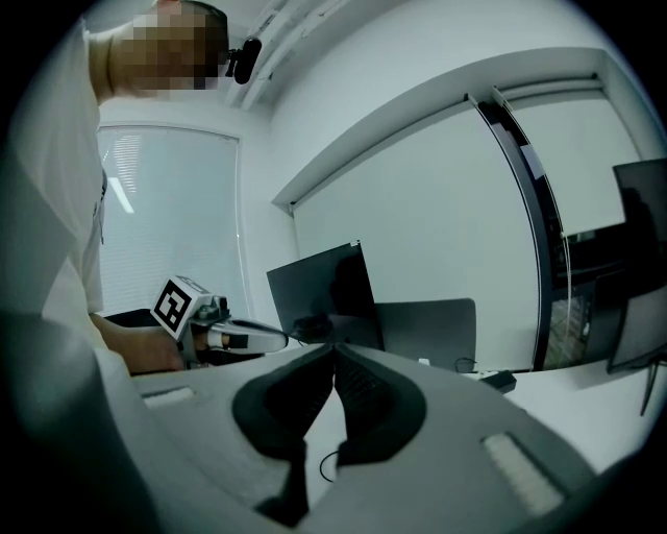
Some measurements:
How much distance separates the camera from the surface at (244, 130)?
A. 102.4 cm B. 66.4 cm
A
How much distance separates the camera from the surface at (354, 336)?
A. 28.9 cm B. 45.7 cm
B
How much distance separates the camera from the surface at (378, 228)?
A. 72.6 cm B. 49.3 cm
A
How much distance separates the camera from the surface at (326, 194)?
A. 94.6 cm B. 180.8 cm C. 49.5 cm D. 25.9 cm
A
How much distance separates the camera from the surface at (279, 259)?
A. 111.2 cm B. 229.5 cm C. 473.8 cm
A
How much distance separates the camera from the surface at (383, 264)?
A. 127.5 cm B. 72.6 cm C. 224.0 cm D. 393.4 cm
B
